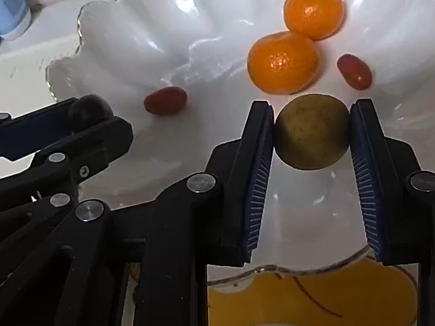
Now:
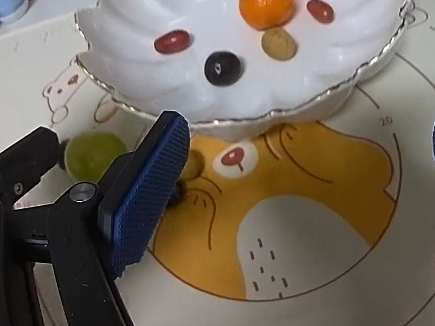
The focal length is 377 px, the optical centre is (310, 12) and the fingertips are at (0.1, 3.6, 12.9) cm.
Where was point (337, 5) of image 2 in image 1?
[377, 65]
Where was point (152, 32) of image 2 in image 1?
[144, 84]
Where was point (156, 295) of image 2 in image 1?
out of view
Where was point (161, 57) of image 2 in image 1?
[152, 120]
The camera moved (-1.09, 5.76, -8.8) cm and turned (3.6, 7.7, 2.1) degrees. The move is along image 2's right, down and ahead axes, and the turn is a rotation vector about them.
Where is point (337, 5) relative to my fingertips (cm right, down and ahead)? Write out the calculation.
In image 1: (377, 65)
Lens distortion: small
Corrected for the turn = (377, 65) rotated by (-3.6, -7.7, -2.1) degrees = (328, 87)
Parallax in y = 87 - 5 = 82 px
Pixels from centre = 87 - 12 = 75 px
Depth = (focal length * move down - pixels from centre * move ahead) / parallax = (377 * 5.76 - 75 * (-8.8)) / 82 = (2171.52 - (-660)) / 82 = 2831.52 / 82 = 34.5 cm
Right of the camera = (x - centre x) * depth / focal length = (337 - 310) * 34.5 / 377 = 2.5 cm
Down from the camera = (y - centre y) * depth / focal length = (5 - 12) * 34.5 / 377 = -0.6 cm
From the fingertips = (right, down, depth) - fingertips = (2.5, -0.6, 34.5) - (0.1, 3.6, 12.9) = (2.4, -4.2, 21.6) cm
If I closed now, would that point be between the fingertips? no
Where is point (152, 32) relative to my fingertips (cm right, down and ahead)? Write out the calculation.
In image 1: (144, 84)
Lens distortion: noticeable, but triangulation still works here
Corrected for the turn = (144, 84) rotated by (-3.6, -7.7, -2.1) degrees = (80, 123)
Parallax in y = 123 - 32 = 91 px
Pixels from centre = 123 - 12 = 111 px
Depth = (focal length * move down - pixels from centre * move ahead) / parallax = (377 * 5.76 - 111 * (-8.8)) / 91 = (2171.52 - (-976.8)) / 91 = 3148.32 / 91 = 34.6 cm
Right of the camera: about -15.4 cm
Down from the camera: about 1.9 cm
From the fingertips = (right, down, depth) - fingertips = (-15.4, 1.9, 34.6) - (0.1, 3.6, 12.9) = (-15.5, -1.7, 21.7) cm
If I closed now, would that point be between the fingertips? no
